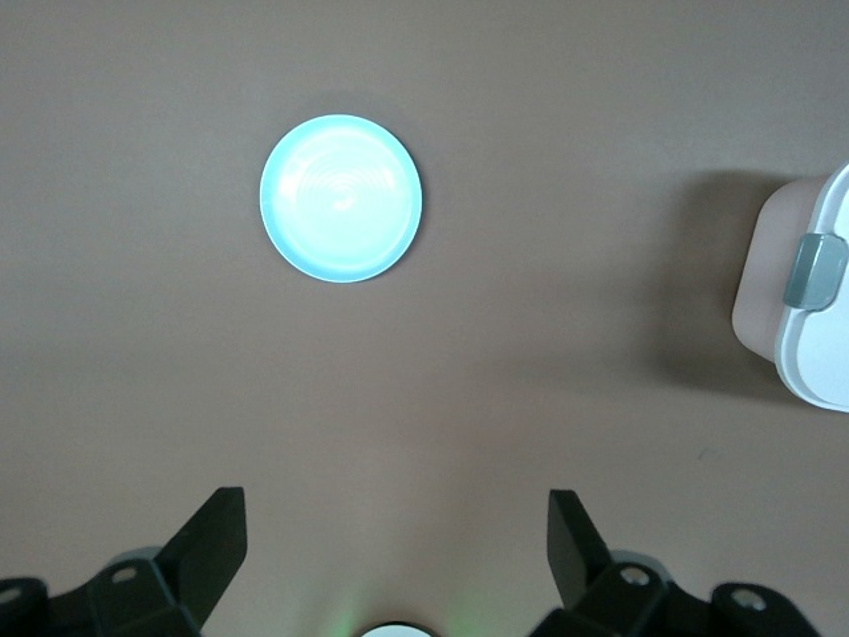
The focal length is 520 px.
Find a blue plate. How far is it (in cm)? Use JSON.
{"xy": [340, 186], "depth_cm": 58.3}
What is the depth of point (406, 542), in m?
0.679
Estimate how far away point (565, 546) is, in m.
0.130
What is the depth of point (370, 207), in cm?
58.7
